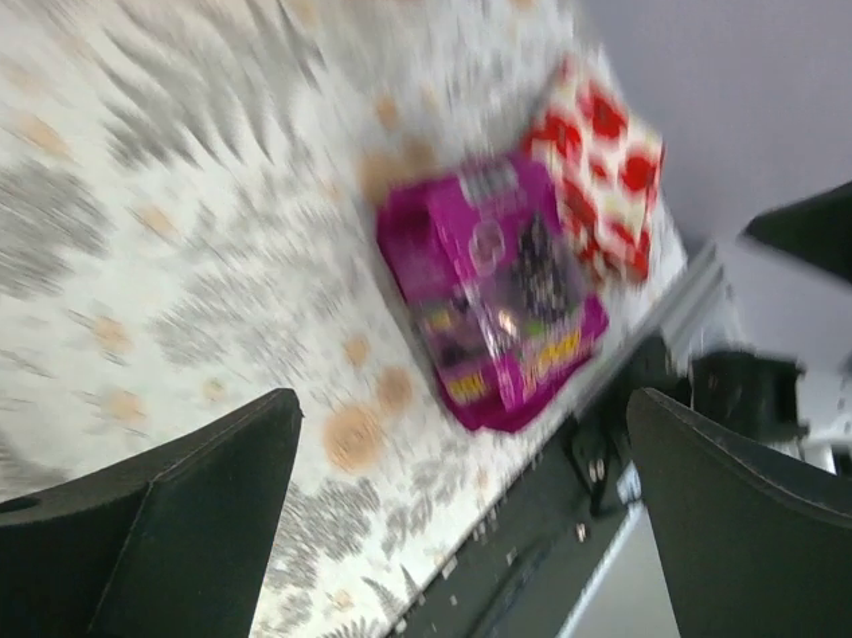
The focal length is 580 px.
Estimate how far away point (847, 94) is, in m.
0.580
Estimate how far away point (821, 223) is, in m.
0.255
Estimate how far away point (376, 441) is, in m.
0.361
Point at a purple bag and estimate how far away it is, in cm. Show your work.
Position in the image: (505, 308)
Opposite edges: (449, 176), (544, 405)
Apparent size = sqrt((544 - 449)^2 + (405 - 176)^2) = 248 px
Real size ≈ 16.6 cm
Distance = focal length * real size / apparent size = 580 * 16.6 / 248 = 38.8 cm
